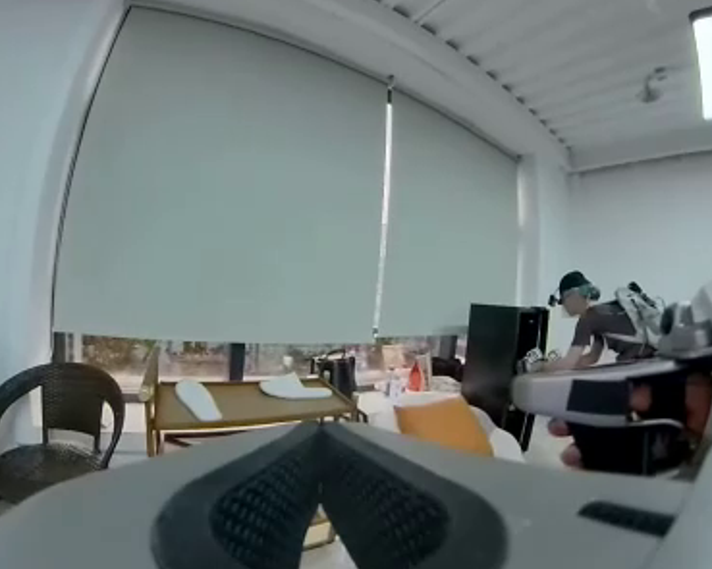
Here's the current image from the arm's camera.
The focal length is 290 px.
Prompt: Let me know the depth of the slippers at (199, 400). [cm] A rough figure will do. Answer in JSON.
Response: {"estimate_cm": 83}

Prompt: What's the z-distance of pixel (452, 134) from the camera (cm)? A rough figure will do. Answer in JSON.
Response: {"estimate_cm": 230}

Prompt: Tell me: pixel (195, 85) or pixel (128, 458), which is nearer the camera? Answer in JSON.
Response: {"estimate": "pixel (128, 458)"}

